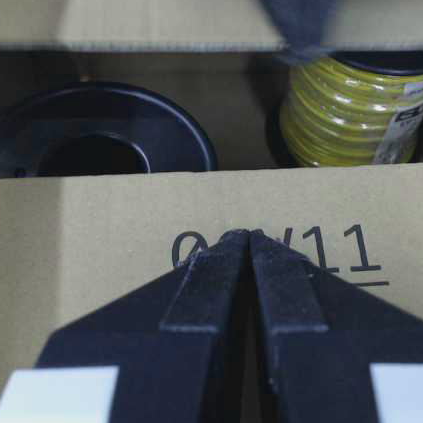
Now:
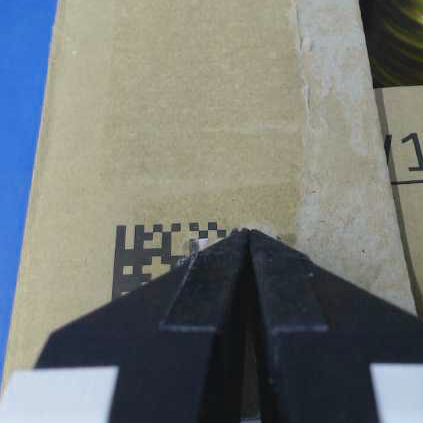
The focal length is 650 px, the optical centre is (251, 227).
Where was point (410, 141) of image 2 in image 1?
[312, 237]
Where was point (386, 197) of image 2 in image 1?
hidden
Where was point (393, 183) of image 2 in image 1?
hidden
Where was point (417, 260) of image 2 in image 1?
hidden
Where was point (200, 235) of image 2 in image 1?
hidden
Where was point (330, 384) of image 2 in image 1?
on the gripper
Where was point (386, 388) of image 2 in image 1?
on the gripper
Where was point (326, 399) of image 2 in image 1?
on the gripper
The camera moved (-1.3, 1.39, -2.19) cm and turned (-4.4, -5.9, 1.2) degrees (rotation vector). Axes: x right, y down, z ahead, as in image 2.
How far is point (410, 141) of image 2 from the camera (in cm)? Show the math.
Match in image 1: (312, 237)
Lens distortion: small
With the camera's turn undone = (312, 237) rotated by (4.4, 5.9, -1.2) degrees = (380, 185)
Disparity in y = 185 - 141 = 44 px
Pixels from centre = 185 - 227 = -42 px
Depth = (focal length × move down - pixels from centre × move ahead) / disparity = (650 × 1.39 - (-42) × (-2.19)) / 44 = (903.5 - 91.98) / 44 = 811.52 / 44 = 18.4 cm
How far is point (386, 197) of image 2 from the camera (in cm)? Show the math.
Match in image 1: hidden, so can't triangulate
Depth by eye ≈ 17.9 cm
